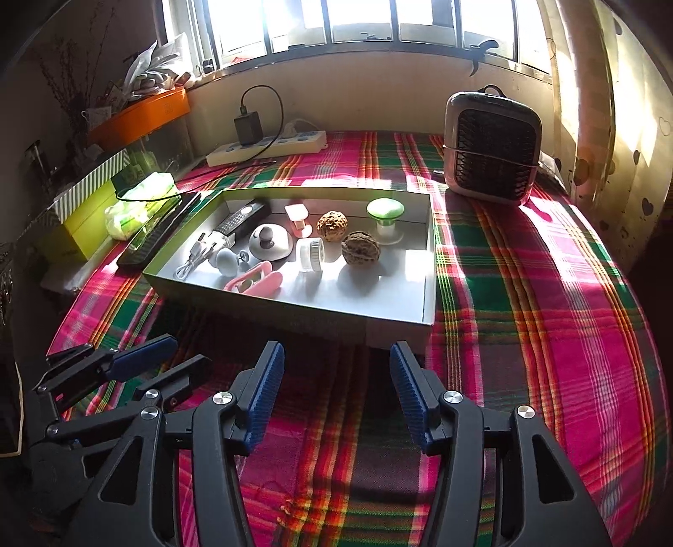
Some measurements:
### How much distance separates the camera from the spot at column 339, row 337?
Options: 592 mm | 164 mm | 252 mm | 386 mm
164 mm

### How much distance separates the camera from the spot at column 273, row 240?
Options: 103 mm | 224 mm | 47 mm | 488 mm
224 mm

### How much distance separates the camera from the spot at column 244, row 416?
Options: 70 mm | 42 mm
70 mm

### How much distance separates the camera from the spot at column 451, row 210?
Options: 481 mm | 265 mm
265 mm

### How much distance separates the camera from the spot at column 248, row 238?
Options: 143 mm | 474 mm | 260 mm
260 mm

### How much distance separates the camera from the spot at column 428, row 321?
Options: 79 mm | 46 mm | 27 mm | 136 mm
136 mm

